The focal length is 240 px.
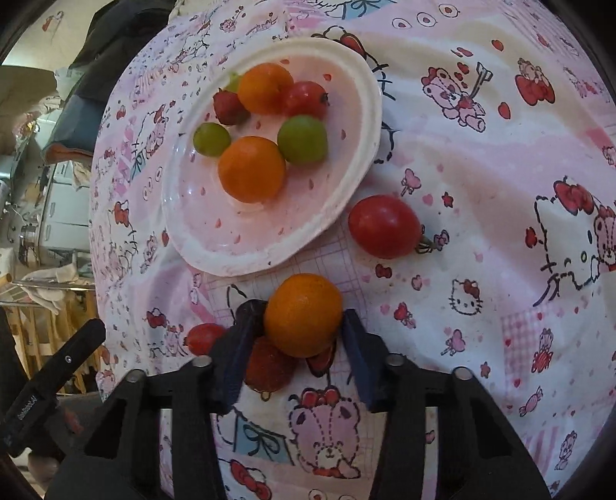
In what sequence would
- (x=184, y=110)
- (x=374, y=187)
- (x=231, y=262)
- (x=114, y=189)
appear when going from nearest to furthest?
(x=374, y=187), (x=231, y=262), (x=184, y=110), (x=114, y=189)

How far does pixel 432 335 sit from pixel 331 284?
5.7 cm

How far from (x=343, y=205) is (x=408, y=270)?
0.05m

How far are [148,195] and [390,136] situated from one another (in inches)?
10.31

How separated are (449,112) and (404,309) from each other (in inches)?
4.49

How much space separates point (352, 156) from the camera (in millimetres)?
118

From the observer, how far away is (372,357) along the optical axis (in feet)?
0.26

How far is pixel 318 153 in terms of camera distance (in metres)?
0.13

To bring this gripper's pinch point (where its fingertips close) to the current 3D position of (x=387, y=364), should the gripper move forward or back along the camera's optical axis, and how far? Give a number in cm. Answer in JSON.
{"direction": "back", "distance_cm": 5.5}

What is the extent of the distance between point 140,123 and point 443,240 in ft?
1.41

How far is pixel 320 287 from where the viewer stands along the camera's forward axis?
0.362ft

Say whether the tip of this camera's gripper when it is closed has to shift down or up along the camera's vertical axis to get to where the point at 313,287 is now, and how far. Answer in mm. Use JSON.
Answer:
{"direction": "up", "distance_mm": 22}

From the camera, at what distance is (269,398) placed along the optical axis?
13.0 cm

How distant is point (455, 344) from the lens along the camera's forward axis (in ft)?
0.28

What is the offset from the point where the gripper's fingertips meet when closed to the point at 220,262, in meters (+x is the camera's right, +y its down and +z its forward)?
(-0.052, -0.032, 0.020)

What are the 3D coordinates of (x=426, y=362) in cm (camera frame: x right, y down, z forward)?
(6.0, 5.1, 9.2)

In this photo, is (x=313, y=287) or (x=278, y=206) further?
(x=278, y=206)

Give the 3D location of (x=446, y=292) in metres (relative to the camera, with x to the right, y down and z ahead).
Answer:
(0.070, 0.017, 0.095)

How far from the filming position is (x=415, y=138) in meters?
0.10

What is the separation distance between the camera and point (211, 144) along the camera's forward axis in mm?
174

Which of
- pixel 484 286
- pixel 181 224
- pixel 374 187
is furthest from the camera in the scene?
pixel 181 224

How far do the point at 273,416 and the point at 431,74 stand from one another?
0.23 metres

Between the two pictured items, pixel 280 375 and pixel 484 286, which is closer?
pixel 484 286

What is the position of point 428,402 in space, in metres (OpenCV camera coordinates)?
(0.046, 0.052, 0.062)

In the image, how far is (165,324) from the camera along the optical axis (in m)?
0.21

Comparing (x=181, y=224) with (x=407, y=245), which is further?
(x=181, y=224)

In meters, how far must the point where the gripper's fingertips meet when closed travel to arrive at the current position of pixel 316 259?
0.04
